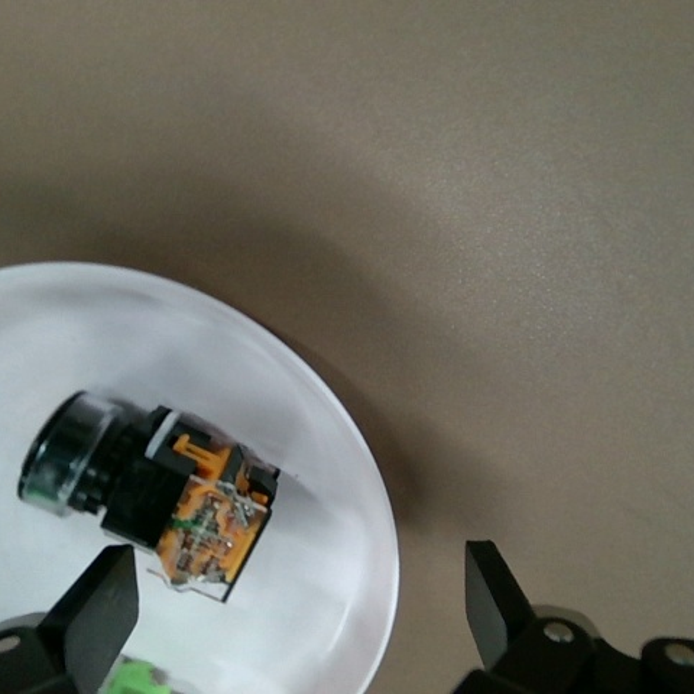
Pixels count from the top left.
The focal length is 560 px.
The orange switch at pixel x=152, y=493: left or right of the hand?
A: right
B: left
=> B
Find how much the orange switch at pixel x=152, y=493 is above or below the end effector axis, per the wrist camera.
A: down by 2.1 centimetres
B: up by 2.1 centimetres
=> B
